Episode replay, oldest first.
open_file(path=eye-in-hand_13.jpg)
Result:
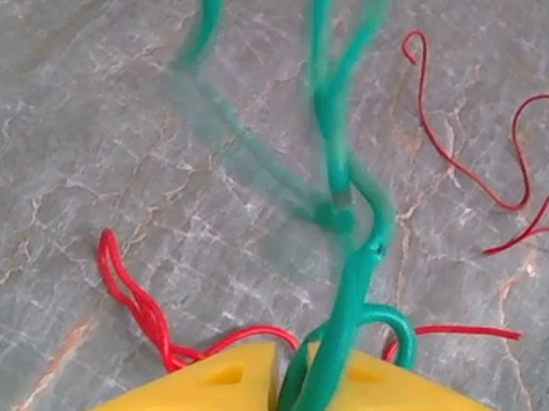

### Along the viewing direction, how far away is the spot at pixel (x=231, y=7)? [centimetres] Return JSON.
{"value_cm": 31.5}

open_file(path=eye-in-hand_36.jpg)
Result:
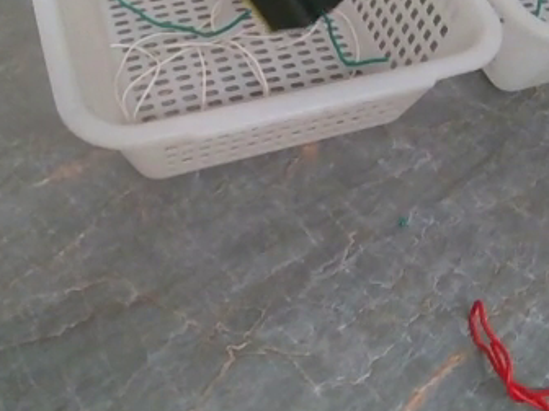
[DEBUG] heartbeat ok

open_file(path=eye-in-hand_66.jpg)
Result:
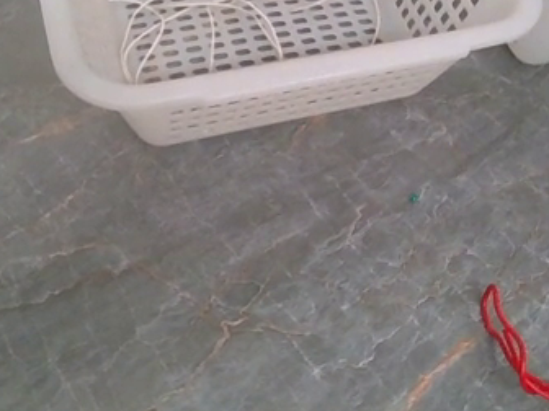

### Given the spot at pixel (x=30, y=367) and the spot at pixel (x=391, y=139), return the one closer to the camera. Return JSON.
{"value": "spot at pixel (x=30, y=367)"}

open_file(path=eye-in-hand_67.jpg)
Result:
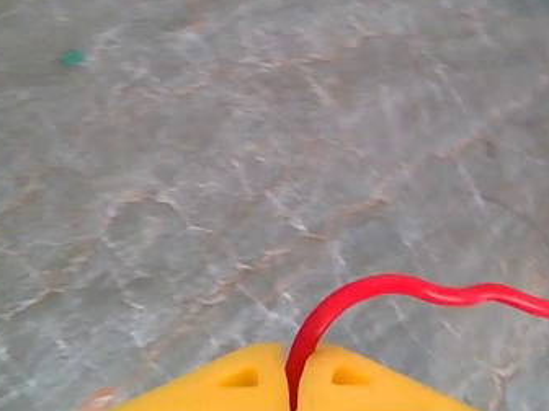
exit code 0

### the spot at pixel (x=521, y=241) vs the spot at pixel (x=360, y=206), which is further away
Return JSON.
{"value": "spot at pixel (x=521, y=241)"}

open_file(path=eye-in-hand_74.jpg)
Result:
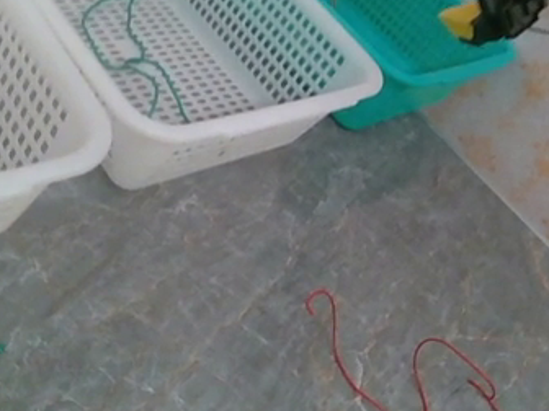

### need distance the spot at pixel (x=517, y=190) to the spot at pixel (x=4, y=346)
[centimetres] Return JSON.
{"value_cm": 61.5}

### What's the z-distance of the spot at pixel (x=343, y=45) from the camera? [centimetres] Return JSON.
{"value_cm": 56.1}

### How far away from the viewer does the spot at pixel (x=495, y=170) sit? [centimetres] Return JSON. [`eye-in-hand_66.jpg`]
{"value_cm": 41.6}

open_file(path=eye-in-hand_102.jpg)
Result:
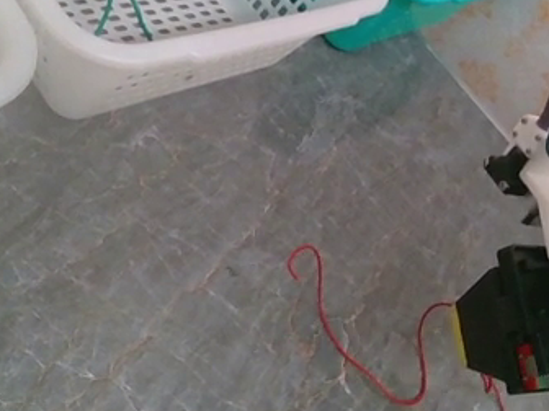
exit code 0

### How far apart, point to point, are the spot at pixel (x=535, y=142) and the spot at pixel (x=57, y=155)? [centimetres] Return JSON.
{"value_cm": 26.5}

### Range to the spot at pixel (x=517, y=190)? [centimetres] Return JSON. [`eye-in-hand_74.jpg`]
{"value_cm": 78.2}

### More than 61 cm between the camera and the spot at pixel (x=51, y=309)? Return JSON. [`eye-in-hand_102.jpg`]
{"value": false}

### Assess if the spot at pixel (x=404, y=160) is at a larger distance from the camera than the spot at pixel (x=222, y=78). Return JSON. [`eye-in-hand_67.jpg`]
{"value": true}

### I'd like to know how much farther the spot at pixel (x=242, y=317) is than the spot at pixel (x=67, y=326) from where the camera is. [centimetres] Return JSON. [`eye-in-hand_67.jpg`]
{"value_cm": 2.8}

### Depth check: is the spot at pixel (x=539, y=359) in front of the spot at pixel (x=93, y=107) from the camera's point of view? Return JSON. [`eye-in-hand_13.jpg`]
{"value": false}

